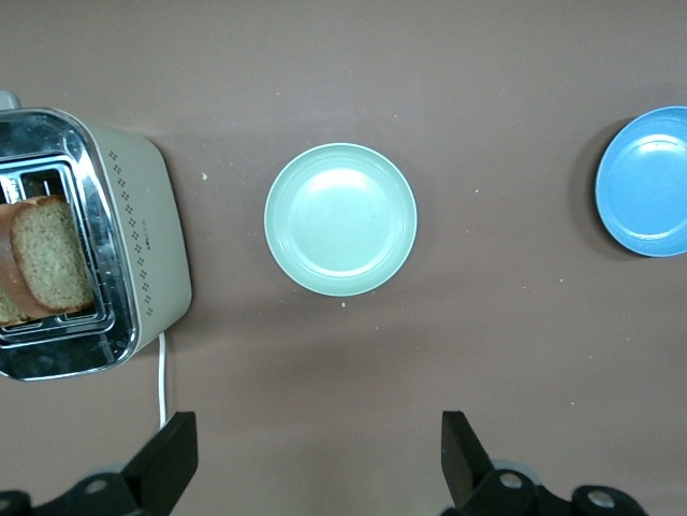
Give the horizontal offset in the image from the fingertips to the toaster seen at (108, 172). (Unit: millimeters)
Left by 214 millimeters.
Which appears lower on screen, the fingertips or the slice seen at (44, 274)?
The fingertips.
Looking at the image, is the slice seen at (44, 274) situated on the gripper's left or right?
Left.
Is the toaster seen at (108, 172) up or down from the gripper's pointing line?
Up.
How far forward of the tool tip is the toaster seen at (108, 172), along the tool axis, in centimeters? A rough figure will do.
About 24 centimeters.
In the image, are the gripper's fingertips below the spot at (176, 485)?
Nope.
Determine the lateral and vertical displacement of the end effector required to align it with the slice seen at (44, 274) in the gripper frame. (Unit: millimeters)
Left by 251 millimeters and up by 35 millimeters.
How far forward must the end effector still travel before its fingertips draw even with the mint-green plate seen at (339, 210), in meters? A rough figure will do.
About 0.40 meters.
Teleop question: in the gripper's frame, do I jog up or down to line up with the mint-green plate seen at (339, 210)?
Up.
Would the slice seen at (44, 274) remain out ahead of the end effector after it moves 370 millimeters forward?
Nope.
